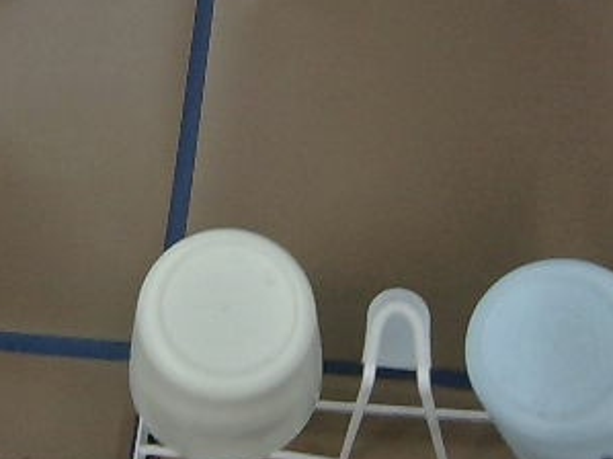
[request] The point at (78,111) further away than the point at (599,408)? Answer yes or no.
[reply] Yes.
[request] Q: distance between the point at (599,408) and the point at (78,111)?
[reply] ~11.7 inches
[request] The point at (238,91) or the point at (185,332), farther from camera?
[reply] That would be the point at (238,91).
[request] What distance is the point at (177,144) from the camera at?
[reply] Somewhere near 19.1 inches.
